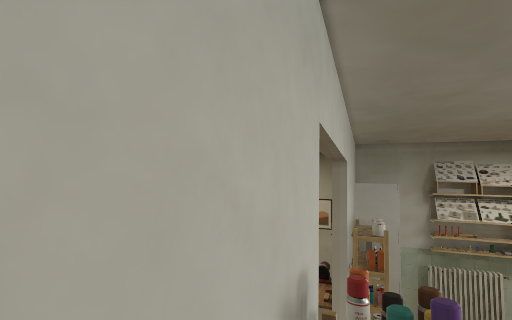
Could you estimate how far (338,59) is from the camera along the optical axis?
1.430 meters

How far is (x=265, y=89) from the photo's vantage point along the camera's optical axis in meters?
0.452

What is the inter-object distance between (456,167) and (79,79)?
4.278 m

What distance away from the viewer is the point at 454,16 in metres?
1.054

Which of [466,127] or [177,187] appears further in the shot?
[466,127]

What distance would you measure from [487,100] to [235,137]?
2.373m

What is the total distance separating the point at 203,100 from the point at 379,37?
1.193 meters

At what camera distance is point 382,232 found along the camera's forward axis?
2561mm

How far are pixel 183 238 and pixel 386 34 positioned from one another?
4.158ft

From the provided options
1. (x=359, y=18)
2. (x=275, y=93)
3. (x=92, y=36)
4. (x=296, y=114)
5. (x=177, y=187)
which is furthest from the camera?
(x=359, y=18)

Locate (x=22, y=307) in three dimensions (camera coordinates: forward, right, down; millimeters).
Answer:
(131, -107, 68)

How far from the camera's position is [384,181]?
393.6 centimetres

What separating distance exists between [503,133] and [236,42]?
3861 mm

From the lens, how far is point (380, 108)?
227.1cm

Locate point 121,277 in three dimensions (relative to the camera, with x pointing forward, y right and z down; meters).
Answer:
(0.184, -0.087, 0.076)

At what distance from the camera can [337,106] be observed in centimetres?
160.1

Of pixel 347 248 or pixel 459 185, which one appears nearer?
pixel 347 248

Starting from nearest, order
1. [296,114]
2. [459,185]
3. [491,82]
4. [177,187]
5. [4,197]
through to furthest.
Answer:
[4,197] → [177,187] → [296,114] → [491,82] → [459,185]

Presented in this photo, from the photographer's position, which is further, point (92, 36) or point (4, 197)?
point (92, 36)

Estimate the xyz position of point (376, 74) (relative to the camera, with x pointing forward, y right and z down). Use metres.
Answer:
(1.604, 0.678, -0.481)

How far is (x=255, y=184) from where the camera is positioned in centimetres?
40.7

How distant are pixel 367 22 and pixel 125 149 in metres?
1.180

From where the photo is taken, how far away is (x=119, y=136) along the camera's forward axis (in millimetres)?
183
